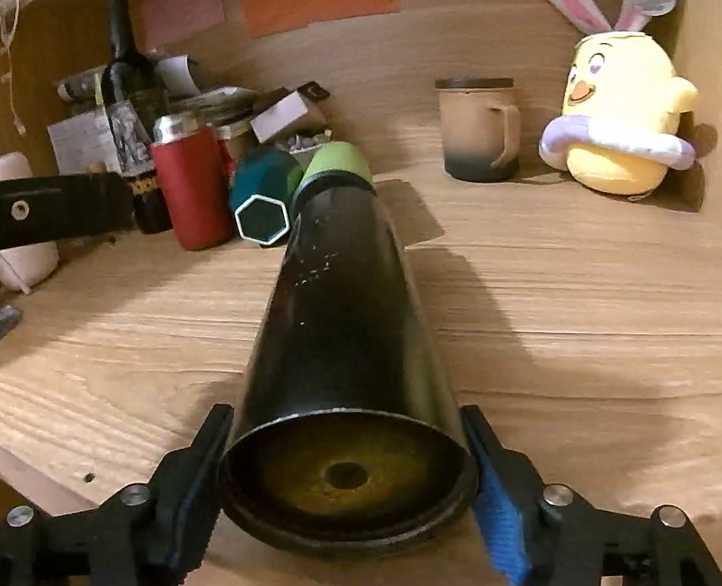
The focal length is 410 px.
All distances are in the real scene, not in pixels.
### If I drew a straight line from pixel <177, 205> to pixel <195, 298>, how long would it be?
4.6 in

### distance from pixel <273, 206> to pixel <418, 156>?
10.5 in

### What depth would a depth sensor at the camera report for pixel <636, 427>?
5.3 in

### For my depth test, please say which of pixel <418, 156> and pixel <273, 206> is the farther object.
pixel <418, 156>

